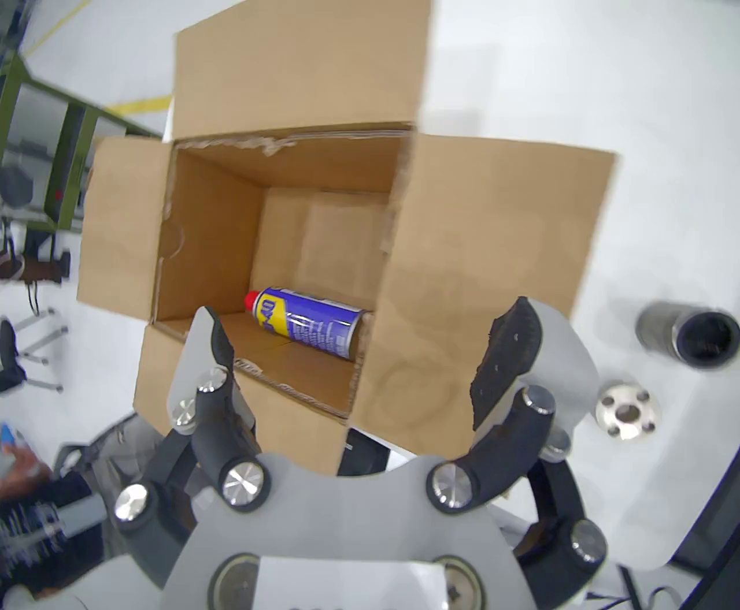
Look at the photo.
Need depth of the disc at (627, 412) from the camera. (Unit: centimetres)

~25.9 centimetres

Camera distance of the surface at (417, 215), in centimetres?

~19.2 centimetres

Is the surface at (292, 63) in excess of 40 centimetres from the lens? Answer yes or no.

no

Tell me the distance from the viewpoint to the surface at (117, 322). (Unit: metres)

~1.755 metres

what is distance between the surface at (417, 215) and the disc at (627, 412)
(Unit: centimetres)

~29.9 centimetres

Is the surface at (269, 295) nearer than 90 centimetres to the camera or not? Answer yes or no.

yes

